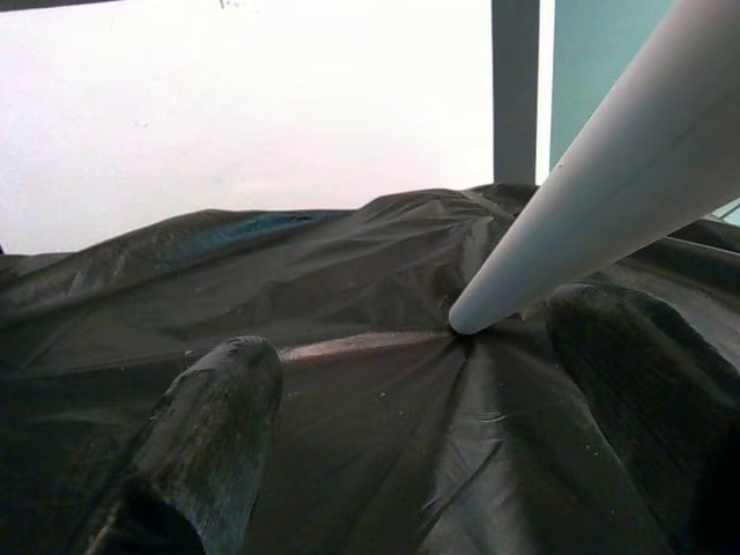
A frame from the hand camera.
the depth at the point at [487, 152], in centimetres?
Approx. 56.3 centimetres
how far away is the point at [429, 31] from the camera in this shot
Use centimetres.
Approx. 51.7 centimetres
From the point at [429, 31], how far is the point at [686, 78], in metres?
Approx. 0.488 metres
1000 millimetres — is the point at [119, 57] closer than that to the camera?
Yes
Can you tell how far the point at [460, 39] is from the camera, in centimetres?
Approx. 51.9 centimetres
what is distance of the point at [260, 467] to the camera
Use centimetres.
Approx. 8.7 centimetres
